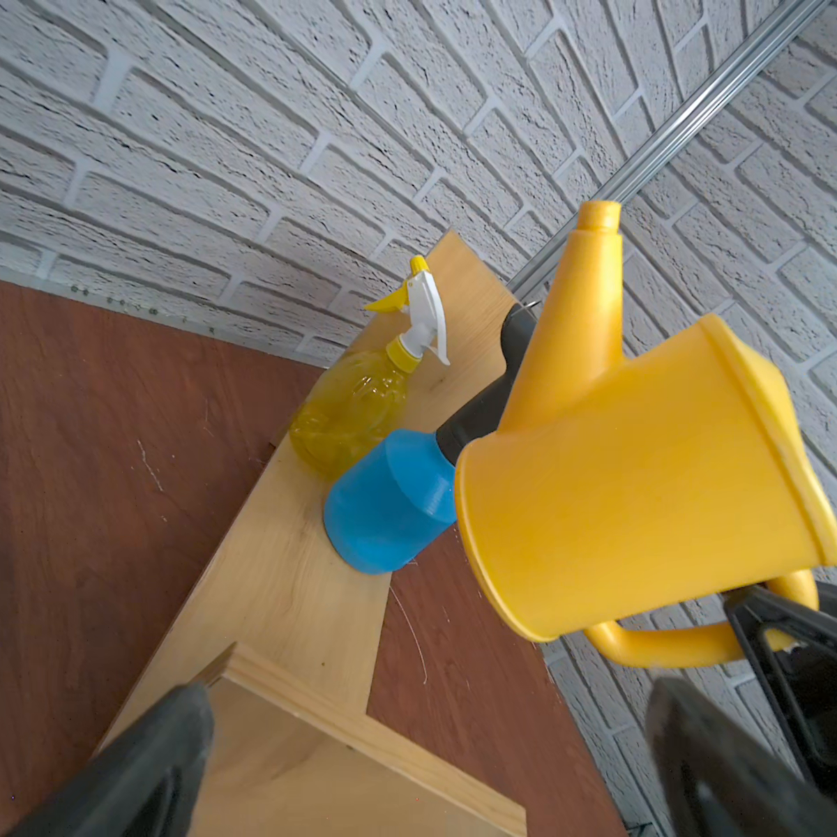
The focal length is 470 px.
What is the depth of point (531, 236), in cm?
74.9
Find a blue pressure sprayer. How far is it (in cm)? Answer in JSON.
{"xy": [390, 510], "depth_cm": 38.1}
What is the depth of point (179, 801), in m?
0.084
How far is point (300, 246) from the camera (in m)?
0.581
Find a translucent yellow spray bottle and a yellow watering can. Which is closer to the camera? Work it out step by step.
Translucent yellow spray bottle: at (348, 413), depth ≈ 43.3 cm
Yellow watering can: at (641, 495), depth ≈ 15.8 cm
Comparison: 15.8 < 43.3
Closer to the camera: yellow watering can
